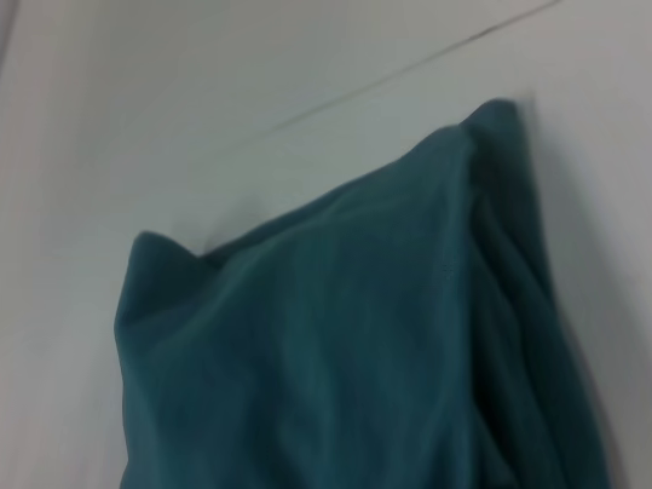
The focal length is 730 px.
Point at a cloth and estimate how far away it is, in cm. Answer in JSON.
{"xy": [355, 402], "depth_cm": 28.2}
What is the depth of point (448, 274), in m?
0.281
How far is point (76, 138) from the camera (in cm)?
70.2
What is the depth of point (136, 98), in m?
0.637
